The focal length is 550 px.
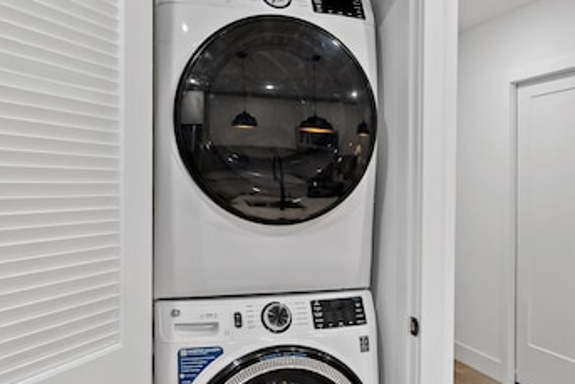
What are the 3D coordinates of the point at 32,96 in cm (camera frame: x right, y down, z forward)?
(-50, -19, 107)

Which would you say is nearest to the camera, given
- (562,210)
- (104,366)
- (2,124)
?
(2,124)

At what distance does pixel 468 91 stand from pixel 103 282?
140 inches

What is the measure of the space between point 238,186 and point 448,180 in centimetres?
63

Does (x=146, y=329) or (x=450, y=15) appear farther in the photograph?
(x=450, y=15)

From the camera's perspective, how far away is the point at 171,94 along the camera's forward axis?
1.52m

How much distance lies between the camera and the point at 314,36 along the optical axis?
1.64 meters

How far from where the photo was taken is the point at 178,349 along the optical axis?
1.52 m

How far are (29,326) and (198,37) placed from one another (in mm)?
879

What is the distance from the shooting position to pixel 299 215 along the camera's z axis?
163 cm

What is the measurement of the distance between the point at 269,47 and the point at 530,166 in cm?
264

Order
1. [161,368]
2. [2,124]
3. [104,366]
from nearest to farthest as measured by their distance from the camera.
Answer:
[2,124], [104,366], [161,368]

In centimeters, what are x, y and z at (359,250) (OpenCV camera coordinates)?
(23, 19, 174)

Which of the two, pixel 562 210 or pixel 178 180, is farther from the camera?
pixel 562 210

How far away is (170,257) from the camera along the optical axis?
5.09ft

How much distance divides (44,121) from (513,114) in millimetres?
3353

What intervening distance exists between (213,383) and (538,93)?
299cm

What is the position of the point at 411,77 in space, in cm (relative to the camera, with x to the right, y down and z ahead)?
(37, -34, 166)

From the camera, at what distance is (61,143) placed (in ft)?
3.67

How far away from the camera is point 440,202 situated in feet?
5.41

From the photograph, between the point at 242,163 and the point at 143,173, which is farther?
the point at 242,163

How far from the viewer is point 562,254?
134 inches

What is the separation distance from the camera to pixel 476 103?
4068 mm
